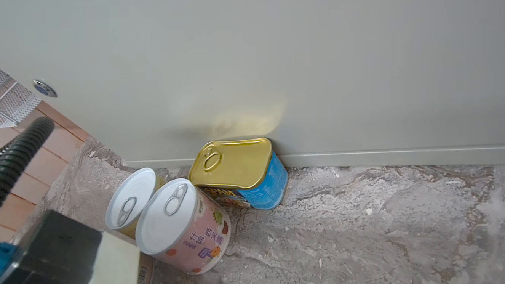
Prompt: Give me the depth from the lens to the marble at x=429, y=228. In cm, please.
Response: roughly 19.2 cm

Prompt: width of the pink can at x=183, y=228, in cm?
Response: roughly 9.5 cm

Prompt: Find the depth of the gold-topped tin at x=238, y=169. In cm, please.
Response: roughly 25.5 cm

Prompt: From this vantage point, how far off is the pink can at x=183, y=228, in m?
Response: roughly 0.227 m

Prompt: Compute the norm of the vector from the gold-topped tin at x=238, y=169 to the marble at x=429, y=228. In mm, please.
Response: roughly 167 mm

